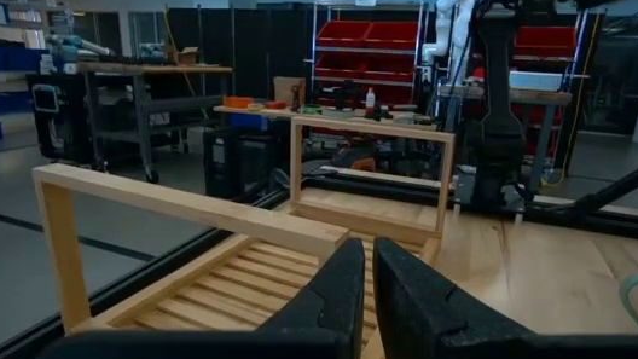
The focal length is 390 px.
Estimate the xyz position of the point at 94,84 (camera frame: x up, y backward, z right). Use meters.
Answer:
(0.783, -3.314, -1.841)

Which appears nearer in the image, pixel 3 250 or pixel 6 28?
pixel 3 250

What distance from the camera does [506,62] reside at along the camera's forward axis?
71.2 centimetres

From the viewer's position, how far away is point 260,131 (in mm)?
3148

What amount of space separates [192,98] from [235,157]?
2.869 ft

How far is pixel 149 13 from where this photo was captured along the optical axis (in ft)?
14.509

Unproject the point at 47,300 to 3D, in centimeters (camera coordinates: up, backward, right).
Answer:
(-51.1, -167.5, -114.4)

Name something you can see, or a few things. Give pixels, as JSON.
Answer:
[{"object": "slatted wooden rack", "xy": [251, 236]}]

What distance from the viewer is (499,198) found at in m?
0.698

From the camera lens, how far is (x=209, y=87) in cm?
411.5

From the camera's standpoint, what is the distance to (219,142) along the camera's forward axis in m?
3.228

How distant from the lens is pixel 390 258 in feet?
0.294

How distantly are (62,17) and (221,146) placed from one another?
2.402 metres

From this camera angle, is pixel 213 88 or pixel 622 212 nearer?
pixel 622 212

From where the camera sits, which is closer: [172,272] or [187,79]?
[172,272]

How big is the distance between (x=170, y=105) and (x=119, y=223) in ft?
4.179

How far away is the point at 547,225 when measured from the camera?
665 mm

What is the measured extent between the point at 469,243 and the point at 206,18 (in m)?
4.157
